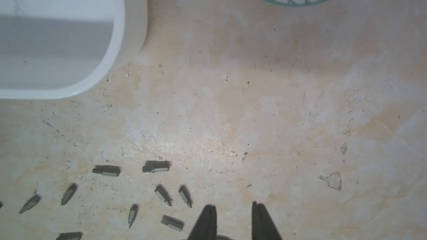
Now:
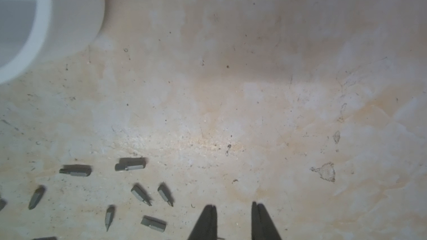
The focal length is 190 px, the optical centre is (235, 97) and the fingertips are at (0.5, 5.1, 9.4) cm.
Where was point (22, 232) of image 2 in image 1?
[51, 226]
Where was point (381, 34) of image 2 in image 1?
[385, 59]
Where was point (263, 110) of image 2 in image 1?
[278, 121]
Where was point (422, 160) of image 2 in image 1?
[422, 172]
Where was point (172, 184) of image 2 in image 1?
[191, 186]
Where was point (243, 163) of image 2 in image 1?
[258, 169]
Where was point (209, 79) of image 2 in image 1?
[232, 92]
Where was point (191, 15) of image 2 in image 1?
[219, 37]
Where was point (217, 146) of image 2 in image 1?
[235, 153]
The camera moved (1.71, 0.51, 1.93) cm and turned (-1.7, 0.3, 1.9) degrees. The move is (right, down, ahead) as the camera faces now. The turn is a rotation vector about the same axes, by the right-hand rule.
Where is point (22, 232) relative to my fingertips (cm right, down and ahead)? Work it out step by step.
Same point in image 1: (51, 226)
Lens distortion: small
With the camera's turn undone = (51, 226) rotated by (1.7, -0.3, -1.9) degrees = (57, 224)
Parallax in x = 57 - 22 = 35 px
Pixels from centre = 57 - 235 = -178 px
Depth = (focal length * move right - pixels from centre * move ahead) / parallax = (190 * 1.71 - (-178) * 1.93) / 35 = (324.9 - (-343.54)) / 35 = 668.44 / 35 = 19.1 cm
Right of the camera: about -21.6 cm
Down from the camera: about 12.7 cm
Offset = (right, down, depth) - fingertips = (-21.6, 12.7, 19.1) - (0.5, 5.1, 9.4) = (-22.1, 7.6, 9.7) cm
Would closing now pinch that exact spot? no
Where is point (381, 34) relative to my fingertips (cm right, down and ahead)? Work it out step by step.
Same point in image 1: (385, 59)
Lens distortion: small, but non-square pixels can throw off triangulation
Estimated depth: about 15.7 cm
Right of the camera: about 12.1 cm
Down from the camera: about -4.9 cm
Offset = (right, down, depth) - fingertips = (12.1, -4.9, 15.7) - (0.5, 5.1, 9.4) = (11.6, -10.0, 6.3) cm
Would closing now pinch that exact spot? no
